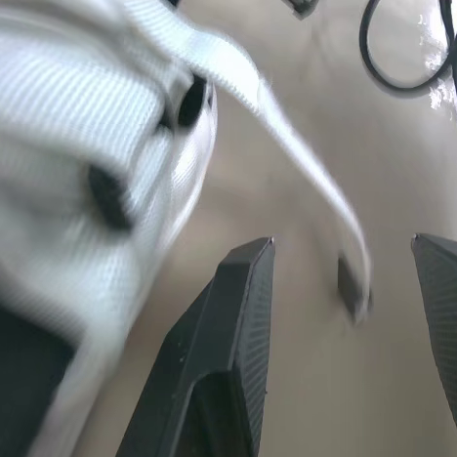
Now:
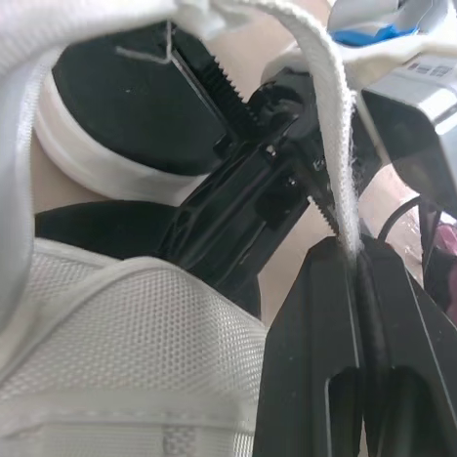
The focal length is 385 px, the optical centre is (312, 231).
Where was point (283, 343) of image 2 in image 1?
on the gripper
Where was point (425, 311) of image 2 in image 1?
on the gripper
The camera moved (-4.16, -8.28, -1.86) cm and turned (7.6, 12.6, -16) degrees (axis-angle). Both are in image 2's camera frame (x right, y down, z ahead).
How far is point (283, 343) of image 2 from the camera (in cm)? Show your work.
Same point in image 1: it moves with the camera, so can't triangulate
Estimated depth ≈ 6.1 cm
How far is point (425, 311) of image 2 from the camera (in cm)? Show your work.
Same point in image 1: it moves with the camera, so can't triangulate
Estimated depth ≈ 6.5 cm
